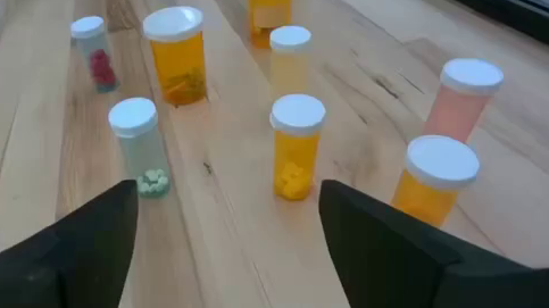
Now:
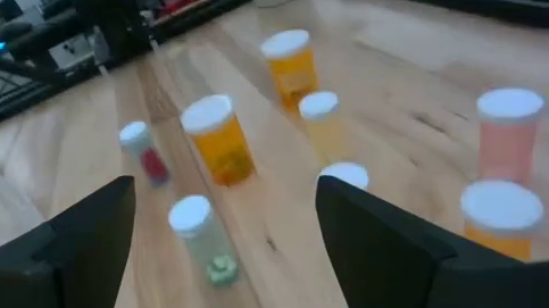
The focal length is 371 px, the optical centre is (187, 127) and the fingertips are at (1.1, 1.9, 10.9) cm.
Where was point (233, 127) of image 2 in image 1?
[196, 45]
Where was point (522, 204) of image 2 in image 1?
[464, 159]
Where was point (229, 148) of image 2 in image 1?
[185, 69]
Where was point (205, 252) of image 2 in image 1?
[138, 160]
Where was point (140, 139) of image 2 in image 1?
[94, 35]
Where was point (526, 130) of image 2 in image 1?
[479, 101]
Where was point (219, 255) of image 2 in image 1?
[153, 168]
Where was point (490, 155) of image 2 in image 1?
[441, 115]
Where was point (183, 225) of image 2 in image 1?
[122, 125]
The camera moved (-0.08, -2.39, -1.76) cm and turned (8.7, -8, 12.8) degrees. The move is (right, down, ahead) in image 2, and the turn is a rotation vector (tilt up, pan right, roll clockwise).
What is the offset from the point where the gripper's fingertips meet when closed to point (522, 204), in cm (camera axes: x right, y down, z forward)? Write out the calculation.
Same point in image 1: (464, 159)
Lens distortion: small
With the camera's turn undone = (464, 159) rotated by (-8.7, 8, -12.8) degrees = (566, 146)
Shift in y = 146 - 204 = -58 px
Pixels from centre = 146 - 127 = 19 px
Depth = (focal length * move down - pixels from centre * move ahead) / shift = (371 * (-2.39) - 19 * (-1.76)) / (-58) = (-886.69 - (-33.44)) / (-58) = -853.25 / (-58) = 14.7 cm
Right of the camera: about 13.5 cm
Down from the camera: about 3.1 cm
From the fingertips = (right, down, depth) - fingertips = (13.5, 3.1, 14.7) - (1.1, 1.9, 10.9) = (12.4, 1.2, 3.8) cm
Between the fingers? no
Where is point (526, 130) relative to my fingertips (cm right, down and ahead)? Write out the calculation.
Same point in image 1: (479, 101)
Lens distortion: small
With the camera's turn undone = (479, 101) rotated by (-8.7, 8, -12.8) degrees = (560, 79)
Shift in y = 79 - 130 = -51 px
Pixels from centre = 79 - 127 = -48 px
Depth = (focal length * move down - pixels from centre * move ahead) / shift = (371 * (-2.39) - (-48) * (-1.76)) / (-51) = (-886.69 - 84.48) / (-51) = -971.17 / (-51) = 19.0 cm
Right of the camera: about 17.6 cm
Down from the camera: about 0.1 cm
From the fingertips = (right, down, depth) - fingertips = (17.6, 0.1, 19.0) - (1.1, 1.9, 10.9) = (16.5, -1.8, 8.1) cm
Between the fingers? no
